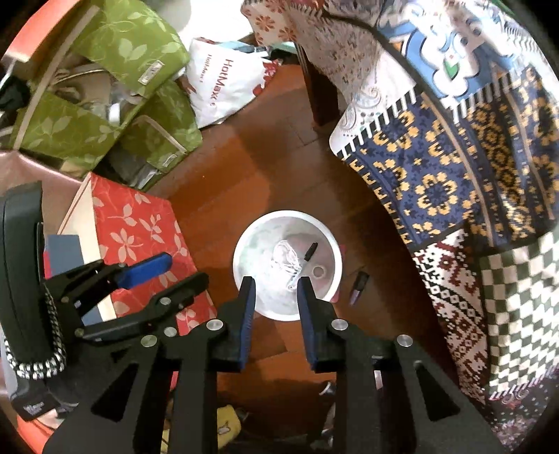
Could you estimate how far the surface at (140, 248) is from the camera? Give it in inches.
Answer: 17.1in.
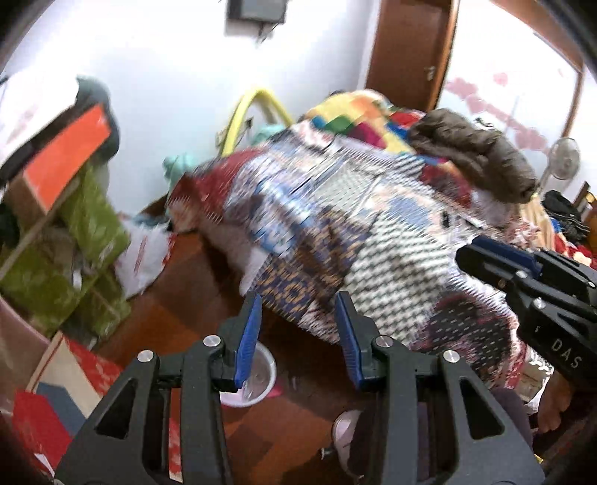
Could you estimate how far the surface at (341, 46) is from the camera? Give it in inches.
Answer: 66.0in.
